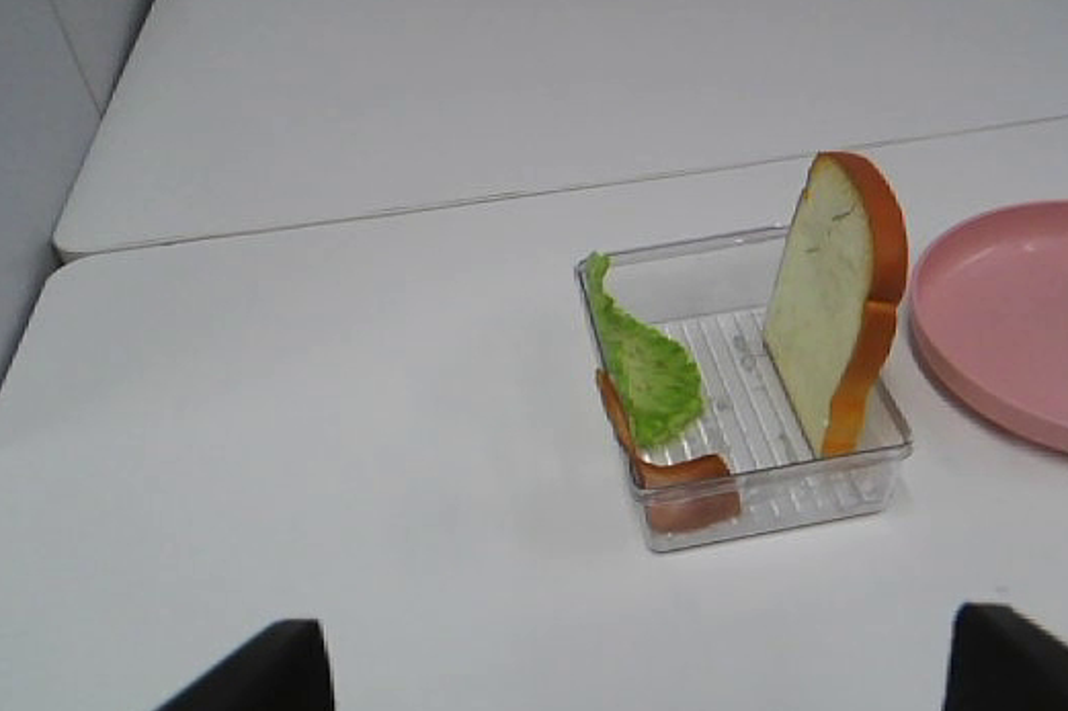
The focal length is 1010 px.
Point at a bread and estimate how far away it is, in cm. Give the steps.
Location: (829, 328)
Endpoints: (801, 427), (873, 166)
Span in pixels = sqrt((873 - 801)**2 + (427 - 166)**2) = 271 px
Physical span ~ 13.8 cm
Depth = focal length * physical span / span in pixels = 1010 * 13.8 / 271 = 51.4 cm
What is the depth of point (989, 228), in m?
0.630
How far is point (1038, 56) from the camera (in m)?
0.848
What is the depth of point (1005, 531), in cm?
48.7
